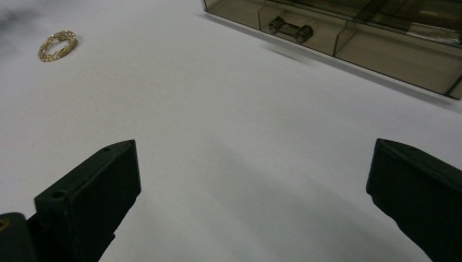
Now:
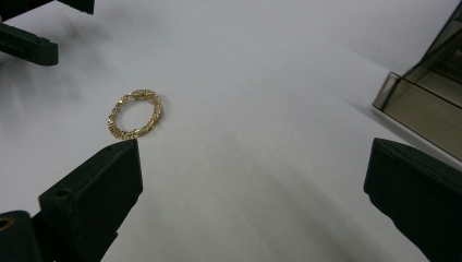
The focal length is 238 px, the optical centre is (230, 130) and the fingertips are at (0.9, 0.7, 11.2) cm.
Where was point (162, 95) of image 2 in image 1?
[77, 34]
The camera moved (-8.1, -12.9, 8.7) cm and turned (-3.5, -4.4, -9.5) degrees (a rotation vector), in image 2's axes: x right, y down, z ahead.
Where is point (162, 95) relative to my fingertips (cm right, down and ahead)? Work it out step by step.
In image 1: (77, 34)
Lens distortion: small
Without the rotation = (77, 34) rotated by (3.5, 4.4, 9.5) degrees = (116, -1)
Shift in y = -1 - 95 = -96 px
Pixels from centre = -1 - 130 = -131 px
Depth = (focal length · move down - pixels from centre · move ahead) / shift = (238 · (-12.9) - (-131) · 8.7) / (-96) = (-3070.2 - (-1139.7)) / (-96) = -1930.5 / (-96) = 20.1 cm
Right of the camera = (x - centre x) · depth / focal length = (162 - 230) · 20.1 / 238 = -5.7 cm
Down from the camera = (y - centre y) · depth / focal length = (95 - 130) · 20.1 / 238 = -3.0 cm
From the fingertips = (right, down, depth) - fingertips = (-5.7, -3.0, 20.1) - (0.9, 0.7, 11.2) = (-6.6, -3.7, 8.9) cm
Between the fingers? no
